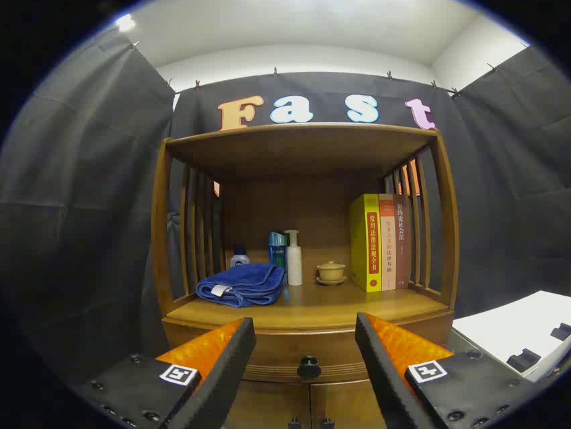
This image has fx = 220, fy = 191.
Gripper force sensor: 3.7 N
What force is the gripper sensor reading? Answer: 3.7 N
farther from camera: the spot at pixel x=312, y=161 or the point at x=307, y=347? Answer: spot at pixel x=312, y=161
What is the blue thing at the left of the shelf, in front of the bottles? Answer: It is a folded blue cloth, like a towel.
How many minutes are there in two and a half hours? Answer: 150 minutes
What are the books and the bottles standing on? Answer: They are standing on the shelf of a wooden cabinet.
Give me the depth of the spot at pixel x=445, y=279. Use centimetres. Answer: 32.5
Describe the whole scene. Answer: A wooden cabinet with an open shelf stands in front of dark grey curtains, with colourful letters along its top. On the shelf are a folded blue cloth, some bottles, a small lidded pot and a few thick books. Two gripper fingers with orange parts reach in from the bottom of the picture.
